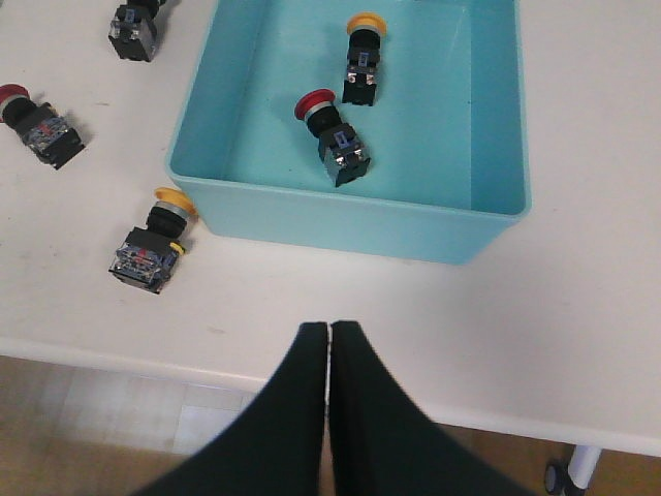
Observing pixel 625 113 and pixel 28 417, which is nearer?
pixel 625 113

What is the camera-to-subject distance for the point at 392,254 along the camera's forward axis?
418 millimetres

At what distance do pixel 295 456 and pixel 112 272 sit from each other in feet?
1.18

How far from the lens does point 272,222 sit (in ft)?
1.26

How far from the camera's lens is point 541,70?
0.51 metres

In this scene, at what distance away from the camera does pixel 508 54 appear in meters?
0.40

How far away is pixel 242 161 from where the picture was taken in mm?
454

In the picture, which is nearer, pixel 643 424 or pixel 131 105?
pixel 643 424

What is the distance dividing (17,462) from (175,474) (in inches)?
49.29

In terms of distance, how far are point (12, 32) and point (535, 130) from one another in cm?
53.2

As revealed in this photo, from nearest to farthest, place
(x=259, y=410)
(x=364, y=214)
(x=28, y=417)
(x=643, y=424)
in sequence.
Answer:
(x=259, y=410), (x=364, y=214), (x=643, y=424), (x=28, y=417)

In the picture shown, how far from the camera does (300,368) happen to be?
9.0 cm

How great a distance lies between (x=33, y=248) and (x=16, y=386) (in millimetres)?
887

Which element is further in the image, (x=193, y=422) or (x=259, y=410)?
(x=193, y=422)

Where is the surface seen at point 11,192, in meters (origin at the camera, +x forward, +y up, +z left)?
(0.440, 0.039, 0.278)

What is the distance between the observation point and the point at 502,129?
38.9 cm

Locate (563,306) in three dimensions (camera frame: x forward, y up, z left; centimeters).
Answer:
(41.4, -5.6, -18.6)

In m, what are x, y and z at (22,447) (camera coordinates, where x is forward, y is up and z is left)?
(1.061, -0.439, 0.651)

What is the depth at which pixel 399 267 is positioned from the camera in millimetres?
423

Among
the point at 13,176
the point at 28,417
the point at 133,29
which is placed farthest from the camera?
the point at 28,417

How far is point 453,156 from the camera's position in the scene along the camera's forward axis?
46.2 cm

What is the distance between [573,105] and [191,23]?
15.63 inches

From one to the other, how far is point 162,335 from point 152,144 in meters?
0.18
